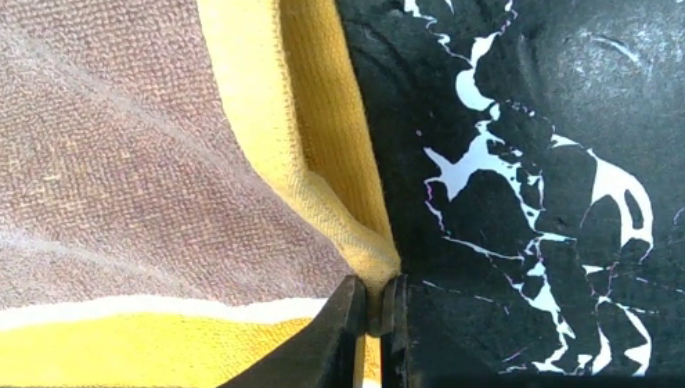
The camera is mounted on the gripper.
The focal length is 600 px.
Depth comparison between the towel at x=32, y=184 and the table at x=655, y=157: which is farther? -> the towel
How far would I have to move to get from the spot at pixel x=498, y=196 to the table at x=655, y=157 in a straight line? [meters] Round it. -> around 0.04 m
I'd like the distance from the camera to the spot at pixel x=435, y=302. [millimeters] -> around 162 mm
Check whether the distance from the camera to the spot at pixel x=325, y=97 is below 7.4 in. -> yes
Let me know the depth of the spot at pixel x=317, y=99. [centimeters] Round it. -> around 13 cm
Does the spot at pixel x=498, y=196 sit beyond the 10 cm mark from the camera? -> yes
